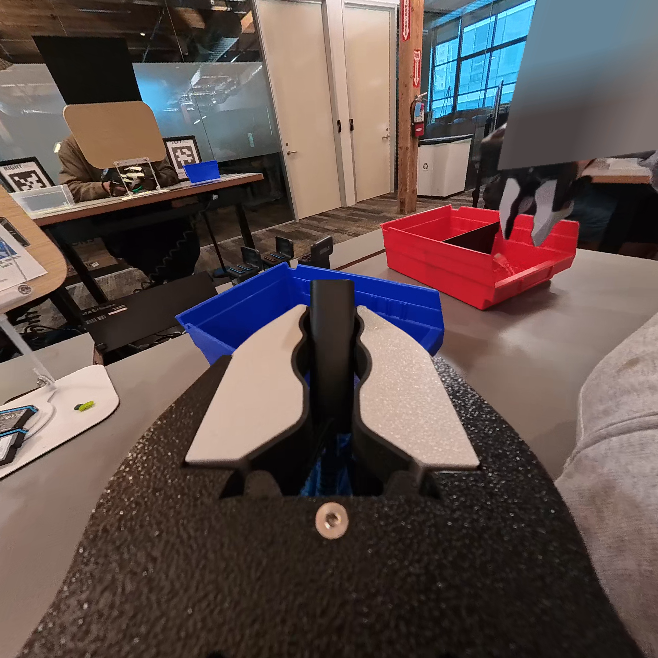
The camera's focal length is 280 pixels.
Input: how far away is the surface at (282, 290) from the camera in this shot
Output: 503 millimetres.
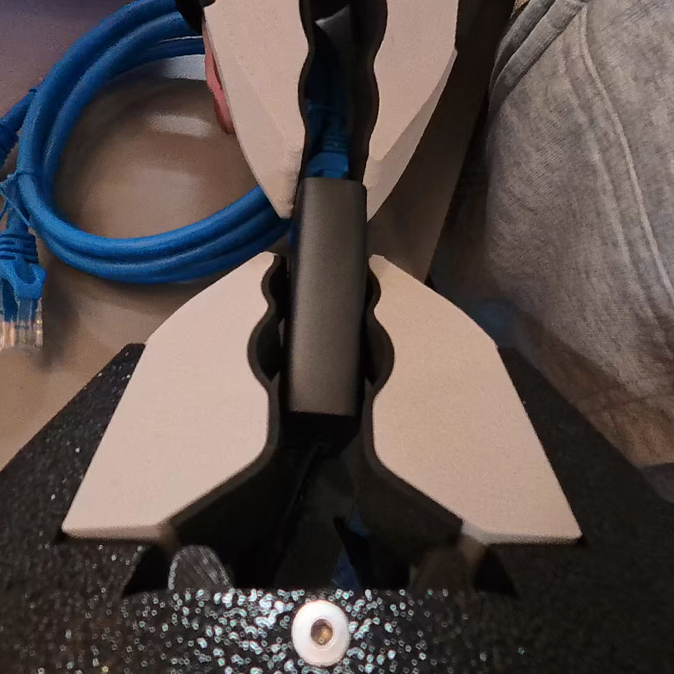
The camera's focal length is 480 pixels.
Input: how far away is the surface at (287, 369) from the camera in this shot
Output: 101 millimetres.
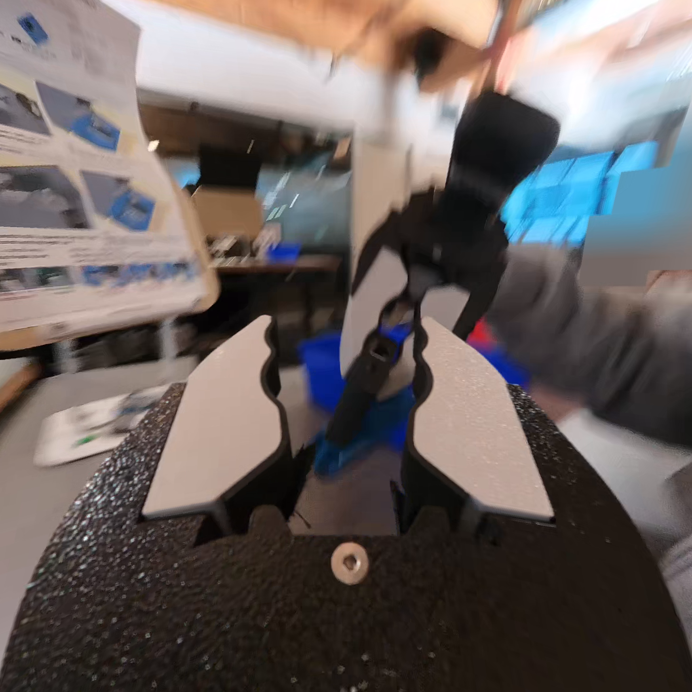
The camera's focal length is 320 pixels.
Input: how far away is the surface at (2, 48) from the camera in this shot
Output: 371 millimetres.
